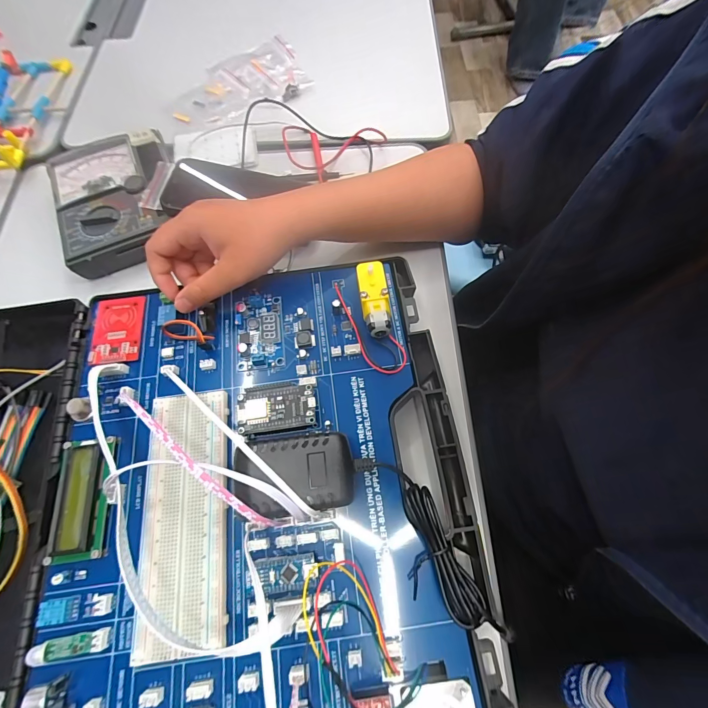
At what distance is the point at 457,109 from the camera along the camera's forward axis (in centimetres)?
123.2

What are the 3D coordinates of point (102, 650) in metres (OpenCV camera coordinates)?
(-0.155, 0.183, 0.218)

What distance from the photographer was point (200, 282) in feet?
0.895

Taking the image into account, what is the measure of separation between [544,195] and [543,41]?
1273 millimetres

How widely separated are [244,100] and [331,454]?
465 millimetres

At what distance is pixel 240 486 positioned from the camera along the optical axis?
21.4 cm

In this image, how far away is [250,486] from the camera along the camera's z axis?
214 mm

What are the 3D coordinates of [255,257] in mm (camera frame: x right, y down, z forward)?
(-76, -74, 272)

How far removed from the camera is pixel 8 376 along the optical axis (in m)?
0.301

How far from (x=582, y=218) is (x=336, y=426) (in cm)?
20.3

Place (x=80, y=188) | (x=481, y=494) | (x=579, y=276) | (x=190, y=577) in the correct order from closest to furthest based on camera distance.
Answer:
(x=579, y=276), (x=190, y=577), (x=481, y=494), (x=80, y=188)

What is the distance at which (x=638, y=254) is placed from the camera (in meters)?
0.178

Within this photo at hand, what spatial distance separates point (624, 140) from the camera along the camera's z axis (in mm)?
173

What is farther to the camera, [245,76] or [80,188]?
[245,76]

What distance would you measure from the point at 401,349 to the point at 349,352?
43mm

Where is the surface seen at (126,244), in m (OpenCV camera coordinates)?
(-0.223, -0.107, 0.347)

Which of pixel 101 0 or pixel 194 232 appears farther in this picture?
pixel 101 0

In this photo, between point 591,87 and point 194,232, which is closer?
point 591,87

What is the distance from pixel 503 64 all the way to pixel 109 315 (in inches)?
60.58

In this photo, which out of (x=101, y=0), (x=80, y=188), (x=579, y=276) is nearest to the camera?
(x=579, y=276)

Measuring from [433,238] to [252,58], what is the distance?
37.3cm

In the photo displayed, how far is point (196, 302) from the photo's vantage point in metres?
0.284

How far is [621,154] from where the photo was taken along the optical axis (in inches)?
6.82
